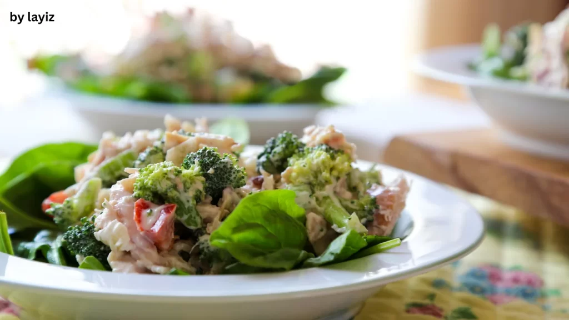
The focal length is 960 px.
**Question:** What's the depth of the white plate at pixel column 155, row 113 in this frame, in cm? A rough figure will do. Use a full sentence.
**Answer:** The distance from the camera to the white plate at pixel column 155, row 113 is 78 centimeters.

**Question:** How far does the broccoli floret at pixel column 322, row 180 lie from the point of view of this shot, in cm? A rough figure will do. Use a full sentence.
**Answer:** The distance between the lens and the broccoli floret at pixel column 322, row 180 is 48 centimeters.

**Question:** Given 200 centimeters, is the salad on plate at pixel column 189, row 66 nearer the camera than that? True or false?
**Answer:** True

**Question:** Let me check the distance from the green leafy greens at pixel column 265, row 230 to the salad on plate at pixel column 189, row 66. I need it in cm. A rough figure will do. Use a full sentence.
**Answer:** The Euclidean distance from the green leafy greens at pixel column 265, row 230 to the salad on plate at pixel column 189, row 66 measures 48 centimeters.

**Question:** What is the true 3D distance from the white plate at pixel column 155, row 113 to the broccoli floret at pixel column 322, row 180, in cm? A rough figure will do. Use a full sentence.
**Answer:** The actual distance between the white plate at pixel column 155, row 113 and the broccoli floret at pixel column 322, row 180 is close to 33 centimeters.

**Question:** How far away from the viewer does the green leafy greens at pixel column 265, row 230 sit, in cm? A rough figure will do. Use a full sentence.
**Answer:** From the viewpoint of this photo, the green leafy greens at pixel column 265, row 230 are 44 centimeters away.

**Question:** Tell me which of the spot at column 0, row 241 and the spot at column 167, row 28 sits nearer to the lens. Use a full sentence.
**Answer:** Between the spot at column 0, row 241 and the spot at column 167, row 28, the lens is nearest to the spot at column 0, row 241.

